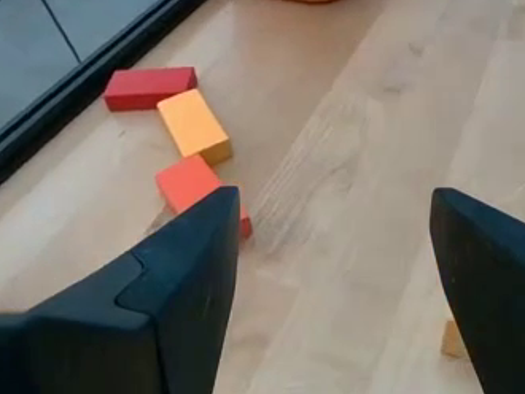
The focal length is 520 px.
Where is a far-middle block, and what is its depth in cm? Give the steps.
Location: (191, 131)
Edges: (173, 142), (215, 119)
Apparent size = √((215 - 173)² + (142 - 119)²) = 48 px
Real size ≈ 2.9 cm
Depth = focal length × real size / apparent size = 520 × 2.9 / 48 = 31.4 cm
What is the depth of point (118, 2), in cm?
226.8
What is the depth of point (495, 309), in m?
0.080
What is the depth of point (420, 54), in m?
0.375
